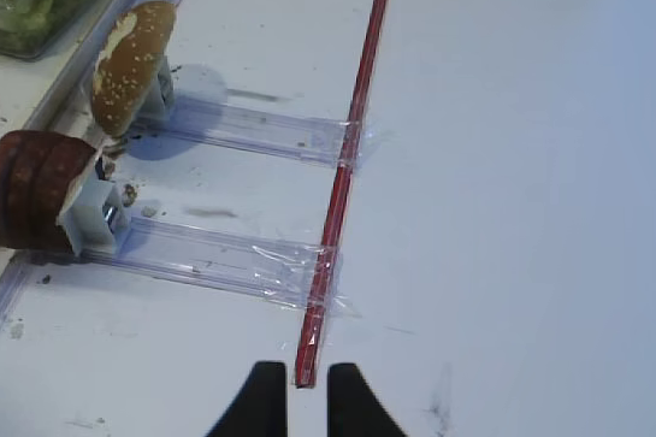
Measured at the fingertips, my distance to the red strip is 25.6 cm.
